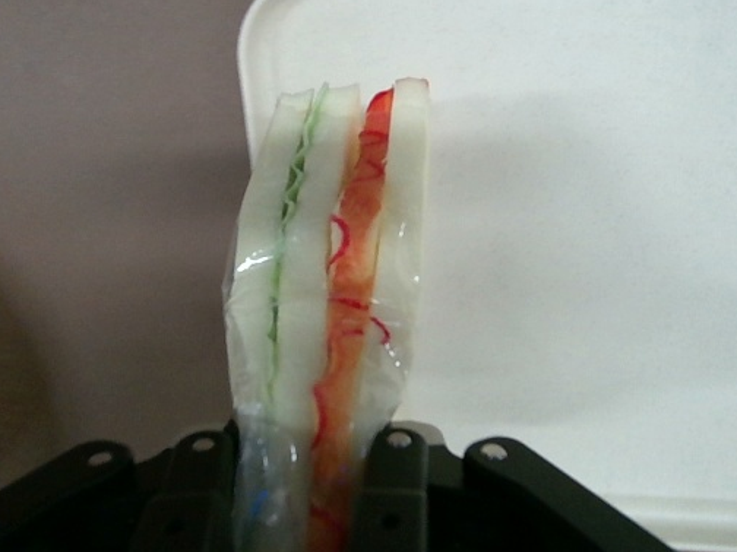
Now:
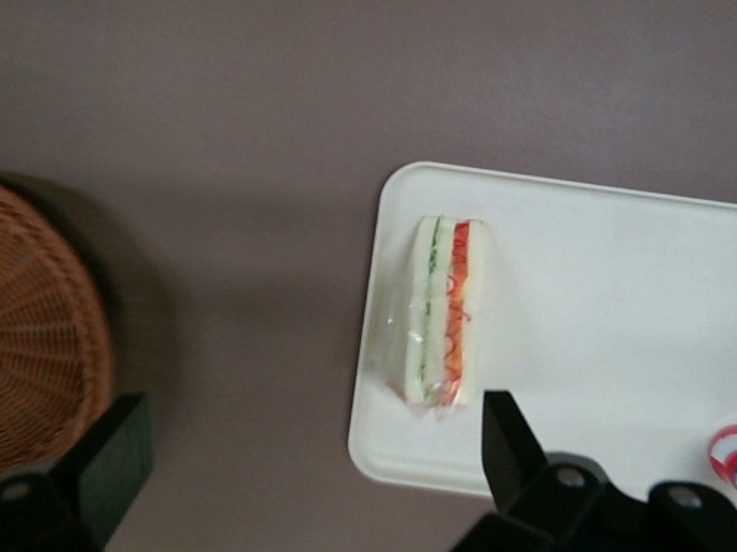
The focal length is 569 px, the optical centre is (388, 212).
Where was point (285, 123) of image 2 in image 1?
out of view
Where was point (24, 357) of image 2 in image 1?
out of view
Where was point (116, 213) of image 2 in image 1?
out of view
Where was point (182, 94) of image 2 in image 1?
out of view
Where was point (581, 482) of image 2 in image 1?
on the gripper
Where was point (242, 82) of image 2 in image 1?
out of view
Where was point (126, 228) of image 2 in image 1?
out of view
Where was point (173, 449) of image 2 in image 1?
hidden
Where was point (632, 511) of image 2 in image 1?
on the gripper
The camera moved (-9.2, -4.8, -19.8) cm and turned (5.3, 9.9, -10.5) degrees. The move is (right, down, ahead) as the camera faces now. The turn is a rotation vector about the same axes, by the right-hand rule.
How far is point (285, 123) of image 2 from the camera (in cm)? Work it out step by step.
Match in image 1: out of view, so can't triangulate
Depth by eye ≈ 44.3 cm
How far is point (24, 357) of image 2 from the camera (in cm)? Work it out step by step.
Match in image 1: out of view, so can't triangulate
Depth by eye ≈ 45.5 cm
